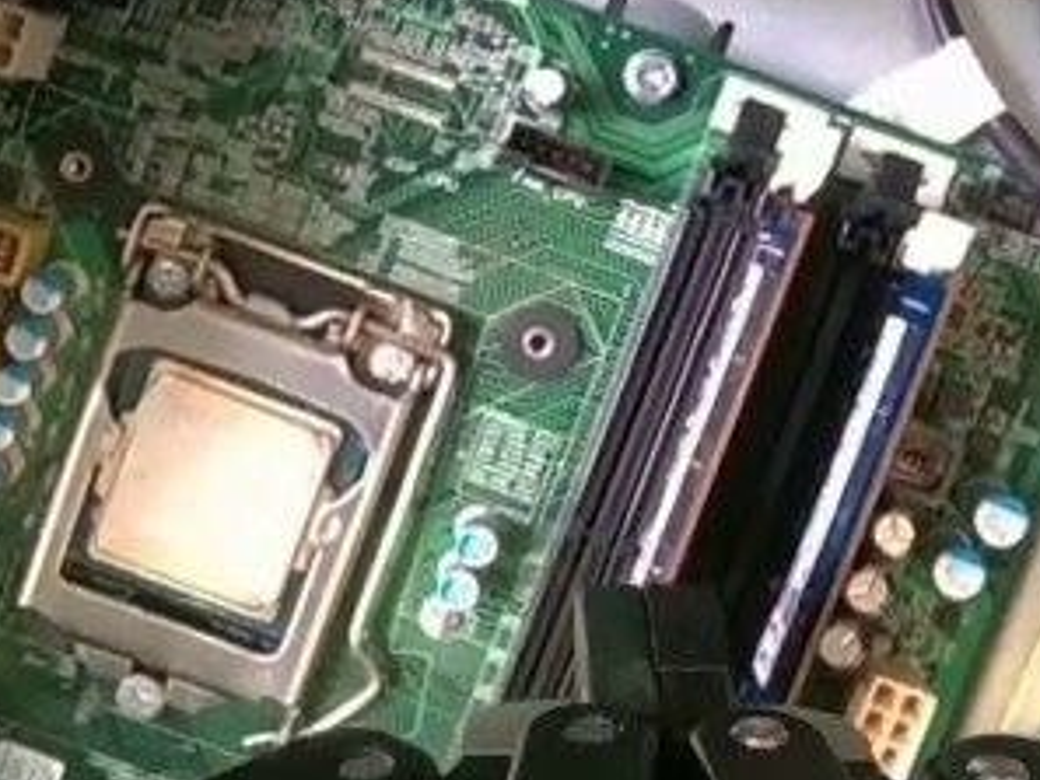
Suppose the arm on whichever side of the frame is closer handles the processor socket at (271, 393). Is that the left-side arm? yes
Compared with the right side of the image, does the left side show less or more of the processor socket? more
